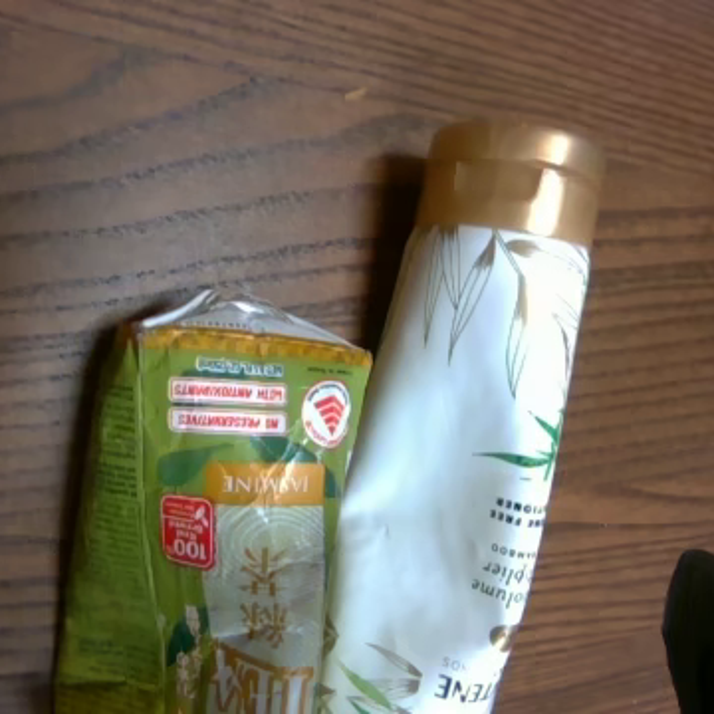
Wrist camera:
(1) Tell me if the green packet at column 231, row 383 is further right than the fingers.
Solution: No.
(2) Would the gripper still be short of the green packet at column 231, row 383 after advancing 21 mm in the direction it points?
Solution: Yes.
